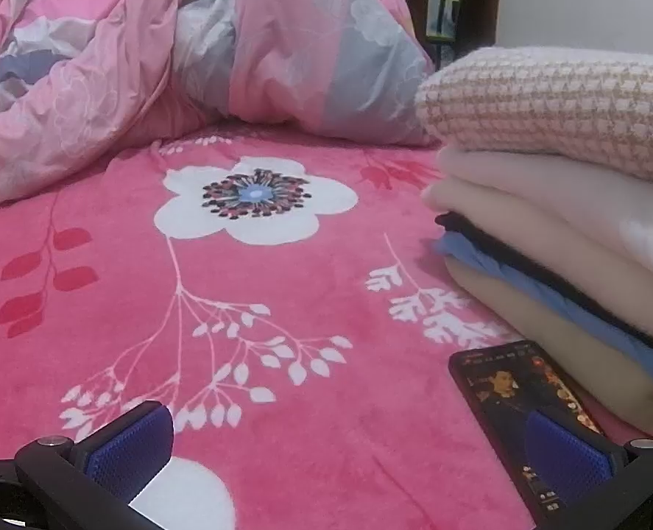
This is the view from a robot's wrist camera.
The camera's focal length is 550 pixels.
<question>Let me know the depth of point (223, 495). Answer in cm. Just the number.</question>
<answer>27.5</answer>
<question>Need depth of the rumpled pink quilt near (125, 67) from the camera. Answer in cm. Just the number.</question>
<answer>70.3</answer>
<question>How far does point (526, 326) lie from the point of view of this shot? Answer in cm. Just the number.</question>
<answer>38.7</answer>
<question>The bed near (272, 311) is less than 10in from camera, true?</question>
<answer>no</answer>
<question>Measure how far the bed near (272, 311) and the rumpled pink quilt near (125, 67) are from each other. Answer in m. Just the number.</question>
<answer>0.481</answer>
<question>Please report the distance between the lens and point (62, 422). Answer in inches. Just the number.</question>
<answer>12.4</answer>
